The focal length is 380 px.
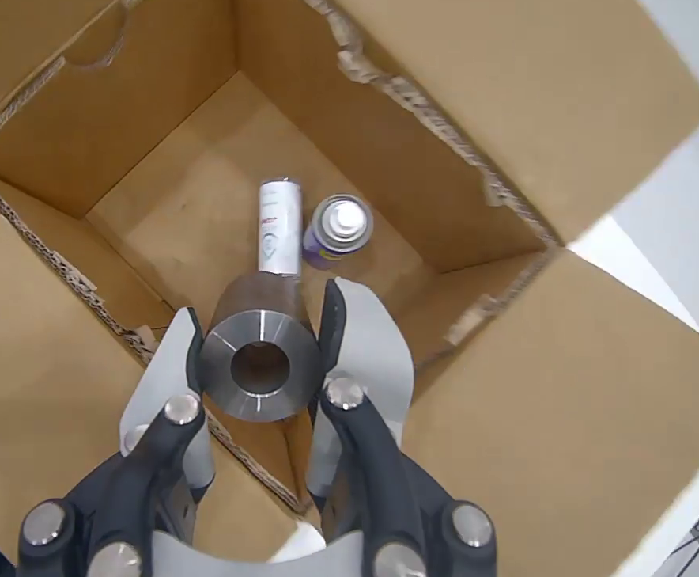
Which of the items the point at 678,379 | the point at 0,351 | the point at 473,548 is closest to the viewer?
the point at 473,548

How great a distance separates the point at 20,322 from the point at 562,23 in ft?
1.171

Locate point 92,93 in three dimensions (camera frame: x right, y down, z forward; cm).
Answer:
(-17.8, -13.6, 23.6)

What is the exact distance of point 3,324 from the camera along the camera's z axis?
179mm

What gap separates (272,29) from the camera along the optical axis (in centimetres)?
27.9

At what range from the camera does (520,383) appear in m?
0.232

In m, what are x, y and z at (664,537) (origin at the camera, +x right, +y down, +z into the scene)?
(0.355, 0.280, 0.464)

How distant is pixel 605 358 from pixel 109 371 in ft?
0.906

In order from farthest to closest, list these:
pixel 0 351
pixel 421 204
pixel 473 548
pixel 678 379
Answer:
pixel 421 204
pixel 678 379
pixel 0 351
pixel 473 548

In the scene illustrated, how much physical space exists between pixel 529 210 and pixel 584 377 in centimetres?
10.1

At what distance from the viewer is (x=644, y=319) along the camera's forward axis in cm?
24.3

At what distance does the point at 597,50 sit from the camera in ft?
0.791

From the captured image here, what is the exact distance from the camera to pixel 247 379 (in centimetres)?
10.8

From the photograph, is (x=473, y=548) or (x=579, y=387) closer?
(x=473, y=548)

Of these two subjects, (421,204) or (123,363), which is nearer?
(123,363)

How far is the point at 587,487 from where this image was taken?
0.686 ft

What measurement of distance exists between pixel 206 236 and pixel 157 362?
28.4 cm

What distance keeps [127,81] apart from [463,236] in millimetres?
281

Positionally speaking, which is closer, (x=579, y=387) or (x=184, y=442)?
(x=184, y=442)

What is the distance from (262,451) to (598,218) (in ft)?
0.836

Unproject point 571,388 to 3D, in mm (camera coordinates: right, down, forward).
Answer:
(120, 55, 229)

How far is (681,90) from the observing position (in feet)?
0.812

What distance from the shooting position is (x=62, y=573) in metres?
0.054
